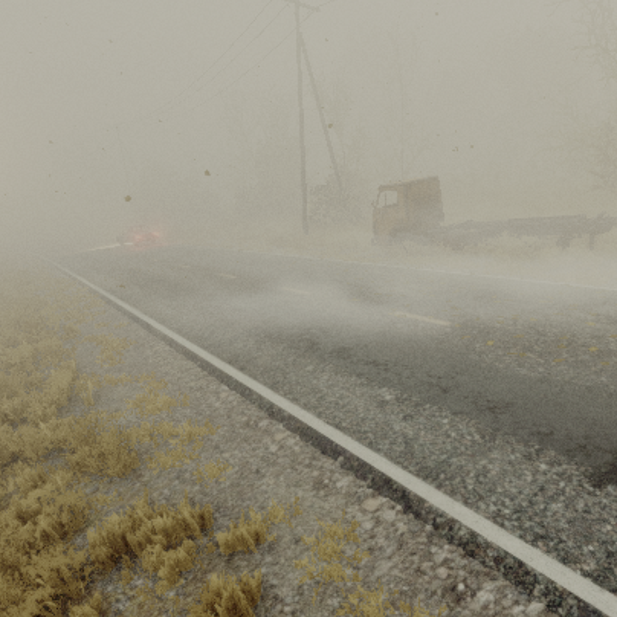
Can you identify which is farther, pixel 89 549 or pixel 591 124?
pixel 591 124

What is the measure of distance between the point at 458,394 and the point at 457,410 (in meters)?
0.40

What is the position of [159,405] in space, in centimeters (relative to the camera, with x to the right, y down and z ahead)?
(-246, 163, 826)

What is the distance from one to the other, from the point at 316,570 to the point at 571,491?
2438 millimetres

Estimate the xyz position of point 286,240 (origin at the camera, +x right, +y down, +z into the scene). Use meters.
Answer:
(-1.14, -3.68, 27.09)

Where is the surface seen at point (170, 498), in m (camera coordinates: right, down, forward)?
(-1.60, 2.23, 5.73)

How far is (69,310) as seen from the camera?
17765 mm

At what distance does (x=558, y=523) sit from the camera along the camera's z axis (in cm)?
401

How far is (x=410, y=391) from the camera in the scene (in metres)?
6.76

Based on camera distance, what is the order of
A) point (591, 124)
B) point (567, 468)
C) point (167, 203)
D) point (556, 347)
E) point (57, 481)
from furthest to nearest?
point (167, 203)
point (591, 124)
point (556, 347)
point (57, 481)
point (567, 468)

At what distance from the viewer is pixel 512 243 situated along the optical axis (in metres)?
15.5

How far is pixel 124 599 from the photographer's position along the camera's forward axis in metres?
4.37

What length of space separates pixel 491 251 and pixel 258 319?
8.33 m

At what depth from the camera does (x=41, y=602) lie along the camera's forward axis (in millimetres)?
4541

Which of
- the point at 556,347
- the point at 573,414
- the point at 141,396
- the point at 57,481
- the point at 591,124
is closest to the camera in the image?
the point at 573,414

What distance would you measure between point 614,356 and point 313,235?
19260 millimetres

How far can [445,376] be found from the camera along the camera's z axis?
6974mm

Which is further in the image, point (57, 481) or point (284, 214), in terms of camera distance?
point (284, 214)

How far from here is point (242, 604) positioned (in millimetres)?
3790

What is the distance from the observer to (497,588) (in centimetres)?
369

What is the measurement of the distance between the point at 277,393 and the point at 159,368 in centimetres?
365

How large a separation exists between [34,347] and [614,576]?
12.9 meters

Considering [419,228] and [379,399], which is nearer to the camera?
[379,399]
